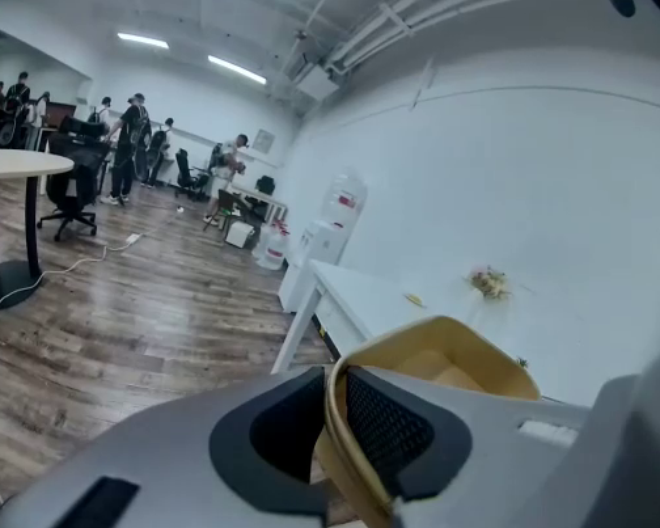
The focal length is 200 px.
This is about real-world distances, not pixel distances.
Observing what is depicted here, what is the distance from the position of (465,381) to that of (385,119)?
2.141 meters

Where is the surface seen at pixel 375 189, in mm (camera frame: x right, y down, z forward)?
(362, -607, 1525)

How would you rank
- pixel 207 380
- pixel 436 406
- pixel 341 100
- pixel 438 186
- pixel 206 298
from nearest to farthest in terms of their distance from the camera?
1. pixel 436 406
2. pixel 207 380
3. pixel 438 186
4. pixel 206 298
5. pixel 341 100

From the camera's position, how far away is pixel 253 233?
9.381 ft

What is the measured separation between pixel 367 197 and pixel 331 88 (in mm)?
2412

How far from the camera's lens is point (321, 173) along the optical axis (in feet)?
8.261

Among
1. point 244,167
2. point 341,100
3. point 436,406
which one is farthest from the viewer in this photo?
point 244,167

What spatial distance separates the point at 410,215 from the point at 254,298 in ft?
4.803

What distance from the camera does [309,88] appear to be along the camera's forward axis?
2709mm

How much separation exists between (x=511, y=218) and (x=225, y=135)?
5.170 m

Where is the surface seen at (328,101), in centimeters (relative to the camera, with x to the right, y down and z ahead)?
(-6.3, -325.5, 333.1)

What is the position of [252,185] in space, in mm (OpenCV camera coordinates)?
(-1929, -1943, 4562)

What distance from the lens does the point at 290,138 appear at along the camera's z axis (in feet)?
14.238

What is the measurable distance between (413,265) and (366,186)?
87.9cm

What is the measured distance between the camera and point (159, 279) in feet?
4.314

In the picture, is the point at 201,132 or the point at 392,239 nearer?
the point at 392,239

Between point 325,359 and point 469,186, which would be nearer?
point 469,186

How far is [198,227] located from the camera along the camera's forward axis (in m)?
2.667

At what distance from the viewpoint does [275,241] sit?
94.85 inches

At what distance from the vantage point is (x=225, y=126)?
3664 mm

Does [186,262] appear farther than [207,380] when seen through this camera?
Yes

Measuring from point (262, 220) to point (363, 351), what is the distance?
4.904m

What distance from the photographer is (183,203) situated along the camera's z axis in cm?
338.6
